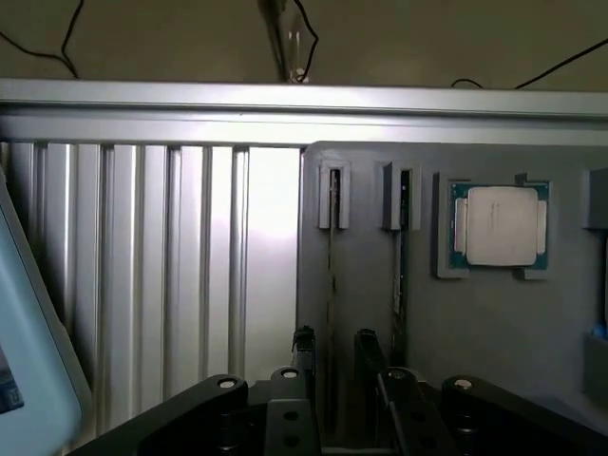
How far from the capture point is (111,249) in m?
0.221

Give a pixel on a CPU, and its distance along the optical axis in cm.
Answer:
(499, 225), 19.6 cm

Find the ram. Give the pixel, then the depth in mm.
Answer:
(331, 275), 207 mm

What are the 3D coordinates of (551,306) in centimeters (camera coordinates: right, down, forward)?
(14.0, 4.2, 20.9)

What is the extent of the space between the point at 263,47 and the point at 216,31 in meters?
0.144

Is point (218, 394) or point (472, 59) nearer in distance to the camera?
point (218, 394)

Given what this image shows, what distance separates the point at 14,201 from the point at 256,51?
99.1cm

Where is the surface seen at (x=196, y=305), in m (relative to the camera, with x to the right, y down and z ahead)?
(-0.063, 0.043, 0.220)

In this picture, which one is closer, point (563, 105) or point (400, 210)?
point (400, 210)

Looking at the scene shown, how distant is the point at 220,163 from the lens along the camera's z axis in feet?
0.720

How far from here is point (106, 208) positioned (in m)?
0.221

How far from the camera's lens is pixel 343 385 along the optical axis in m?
0.200

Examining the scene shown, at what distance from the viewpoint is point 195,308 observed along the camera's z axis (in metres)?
0.220

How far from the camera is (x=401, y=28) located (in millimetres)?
1070

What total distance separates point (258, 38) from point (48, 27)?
0.608 metres

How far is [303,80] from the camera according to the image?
691mm

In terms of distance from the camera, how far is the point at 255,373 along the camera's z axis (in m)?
0.219

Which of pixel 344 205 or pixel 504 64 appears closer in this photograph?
pixel 344 205

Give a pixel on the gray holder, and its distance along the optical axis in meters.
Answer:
(484, 333), 0.209 meters

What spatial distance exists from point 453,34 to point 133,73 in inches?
36.69
